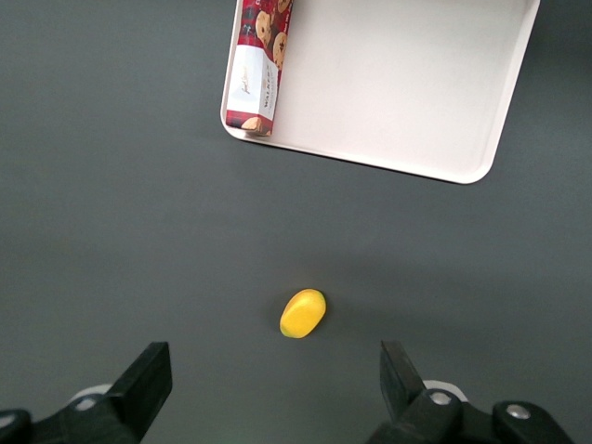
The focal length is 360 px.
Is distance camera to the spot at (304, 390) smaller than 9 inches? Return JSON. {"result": false}
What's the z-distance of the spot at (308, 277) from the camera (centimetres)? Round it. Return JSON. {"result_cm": 54}
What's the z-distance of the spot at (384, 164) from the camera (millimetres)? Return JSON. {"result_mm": 499}
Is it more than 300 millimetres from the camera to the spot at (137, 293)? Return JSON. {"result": true}
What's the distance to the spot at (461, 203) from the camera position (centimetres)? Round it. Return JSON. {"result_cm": 50}
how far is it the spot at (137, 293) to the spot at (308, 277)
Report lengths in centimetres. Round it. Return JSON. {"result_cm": 28}
